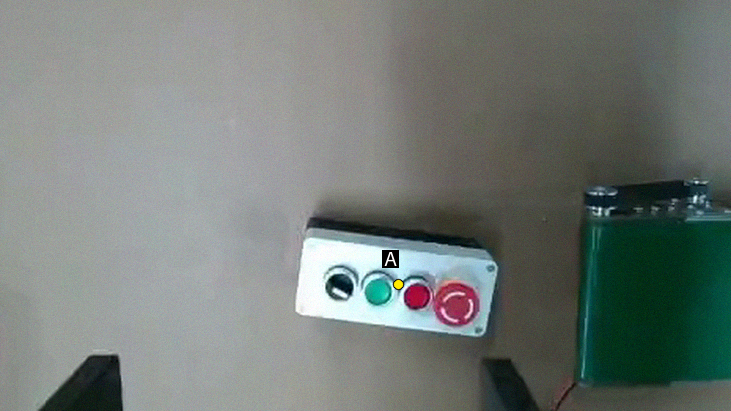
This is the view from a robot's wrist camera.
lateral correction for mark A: Right
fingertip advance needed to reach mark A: 36 cm
